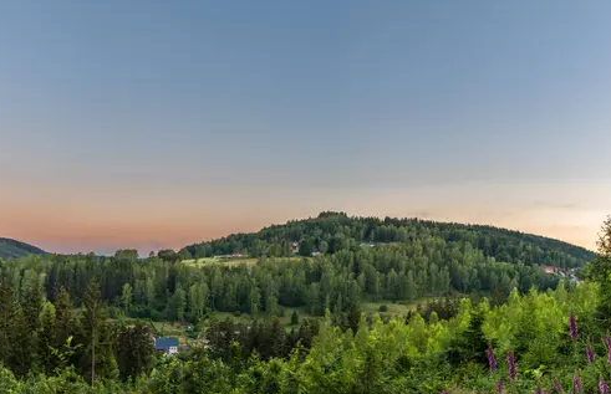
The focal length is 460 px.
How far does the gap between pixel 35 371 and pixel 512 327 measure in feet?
158

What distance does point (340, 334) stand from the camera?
7126 centimetres

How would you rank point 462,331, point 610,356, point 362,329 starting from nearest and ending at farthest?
point 610,356
point 462,331
point 362,329

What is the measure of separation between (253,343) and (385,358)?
211ft

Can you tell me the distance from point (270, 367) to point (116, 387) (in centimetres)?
2759

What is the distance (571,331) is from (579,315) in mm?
11286

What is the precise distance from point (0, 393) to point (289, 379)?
1905 cm

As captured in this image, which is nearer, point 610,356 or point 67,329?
point 610,356

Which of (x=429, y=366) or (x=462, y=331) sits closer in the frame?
(x=429, y=366)

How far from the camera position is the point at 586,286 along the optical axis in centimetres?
4154

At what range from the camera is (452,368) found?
63.4ft

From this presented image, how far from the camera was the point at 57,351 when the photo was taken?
430 inches

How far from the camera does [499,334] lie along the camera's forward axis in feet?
75.1

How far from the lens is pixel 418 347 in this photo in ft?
149

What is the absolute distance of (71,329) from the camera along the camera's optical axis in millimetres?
51237

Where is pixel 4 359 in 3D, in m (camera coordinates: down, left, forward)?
(18.80, 34.72, 51.08)

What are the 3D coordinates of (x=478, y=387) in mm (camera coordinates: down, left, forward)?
(4593, -4155, 11199)

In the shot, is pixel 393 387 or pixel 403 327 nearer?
pixel 393 387

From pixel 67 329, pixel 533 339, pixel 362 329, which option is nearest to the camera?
pixel 533 339

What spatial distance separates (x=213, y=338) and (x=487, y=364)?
36.9 feet

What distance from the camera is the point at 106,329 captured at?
2033 inches

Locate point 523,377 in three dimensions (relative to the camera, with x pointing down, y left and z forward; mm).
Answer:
(4576, -5501, 11823)

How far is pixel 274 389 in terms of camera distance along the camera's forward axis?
16.6 metres
